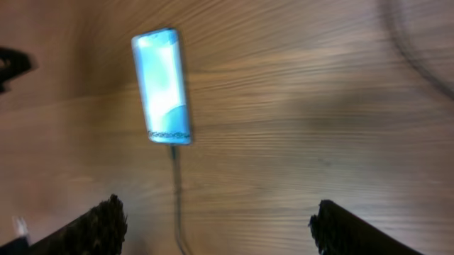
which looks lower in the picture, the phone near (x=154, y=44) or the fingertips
The fingertips are lower in the picture.

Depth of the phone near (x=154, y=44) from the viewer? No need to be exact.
It's roughly 316 millimetres from the lens.

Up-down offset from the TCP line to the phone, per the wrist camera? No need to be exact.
42 millimetres up in the wrist view.

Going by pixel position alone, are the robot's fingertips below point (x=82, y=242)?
No.

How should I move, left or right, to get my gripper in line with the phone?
Left, no doubt.

